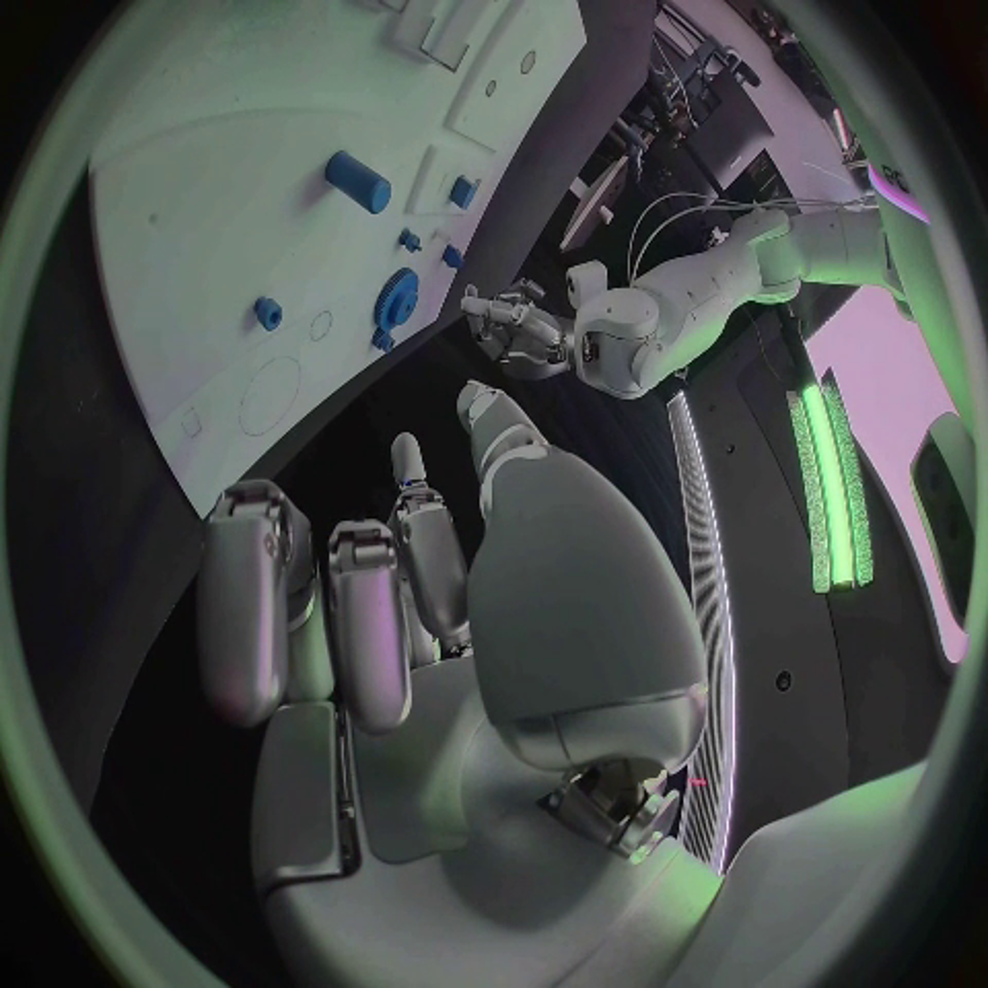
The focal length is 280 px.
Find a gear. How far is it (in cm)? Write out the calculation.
Position in the image: (396, 301)
Edge pixels: (373, 338), (415, 274)
Apparent size = sqrt((415 - 373)**2 + (338 - 274)**2) = 77 px
Real size ~ 7.2 cm
Distance from the camera = focal length * real size / apparent size = 280 * 7.2 / 77 = 26.2 cm
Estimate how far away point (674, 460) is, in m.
1.959
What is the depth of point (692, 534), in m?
1.472
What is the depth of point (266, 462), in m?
0.223
